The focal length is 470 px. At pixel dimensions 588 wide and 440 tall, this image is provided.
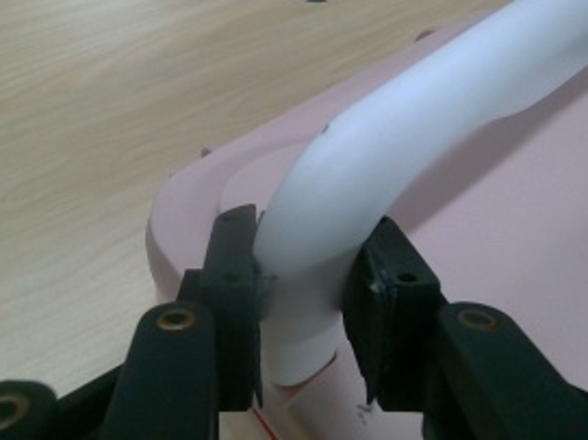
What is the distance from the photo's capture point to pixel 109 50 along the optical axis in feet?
1.11

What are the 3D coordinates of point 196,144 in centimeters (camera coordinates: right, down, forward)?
(-7.0, -5.4, 33.1)

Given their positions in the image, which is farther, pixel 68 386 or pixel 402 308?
pixel 68 386

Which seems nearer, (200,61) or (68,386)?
(68,386)

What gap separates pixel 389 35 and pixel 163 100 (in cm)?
21.4

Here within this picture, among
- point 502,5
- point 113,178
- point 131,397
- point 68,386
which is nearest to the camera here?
point 131,397

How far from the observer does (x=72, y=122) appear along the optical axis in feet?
1.02

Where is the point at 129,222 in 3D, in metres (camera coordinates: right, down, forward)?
(-0.107, 0.001, 0.298)

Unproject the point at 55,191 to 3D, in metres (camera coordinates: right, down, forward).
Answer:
(-0.154, -0.018, 0.290)

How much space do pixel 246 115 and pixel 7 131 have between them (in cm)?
16.4

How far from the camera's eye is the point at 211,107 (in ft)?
1.14

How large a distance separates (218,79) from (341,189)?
0.976ft

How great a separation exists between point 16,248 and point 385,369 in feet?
0.87

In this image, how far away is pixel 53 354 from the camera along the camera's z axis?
258 mm

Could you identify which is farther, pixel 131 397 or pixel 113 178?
pixel 113 178

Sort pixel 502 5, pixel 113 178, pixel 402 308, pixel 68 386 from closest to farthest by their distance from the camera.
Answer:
pixel 402 308, pixel 68 386, pixel 113 178, pixel 502 5

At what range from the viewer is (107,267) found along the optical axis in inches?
11.17

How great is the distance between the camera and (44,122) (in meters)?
0.30

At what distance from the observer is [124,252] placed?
0.29 meters

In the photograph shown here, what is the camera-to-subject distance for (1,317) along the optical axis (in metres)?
0.26

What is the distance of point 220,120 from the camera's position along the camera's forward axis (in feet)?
1.13

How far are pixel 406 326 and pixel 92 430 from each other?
0.05 meters

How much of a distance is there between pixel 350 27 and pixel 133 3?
0.18 metres
